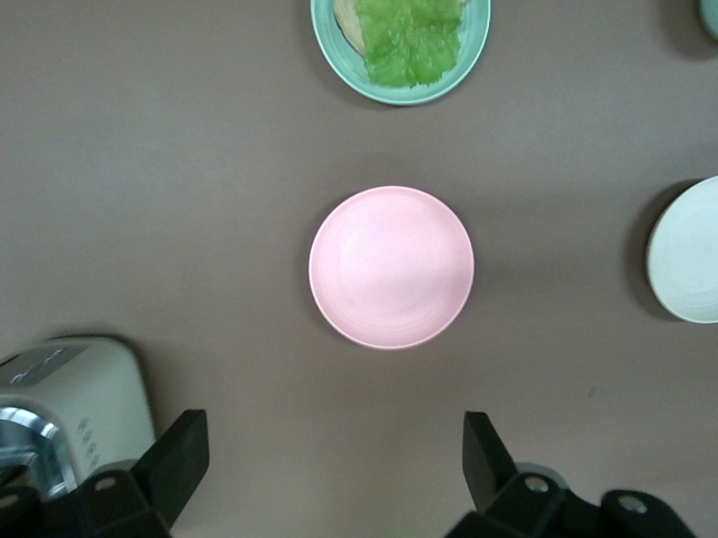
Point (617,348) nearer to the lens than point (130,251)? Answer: no
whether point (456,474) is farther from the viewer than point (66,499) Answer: yes
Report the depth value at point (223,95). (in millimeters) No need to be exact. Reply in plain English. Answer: Point (223,95) has a depth from the camera of 489mm.
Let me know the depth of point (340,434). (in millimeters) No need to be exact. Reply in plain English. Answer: Point (340,434) has a depth from the camera of 586mm.
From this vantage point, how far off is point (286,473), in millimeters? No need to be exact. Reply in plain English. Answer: The z-distance from the camera to point (286,473) is 589mm.
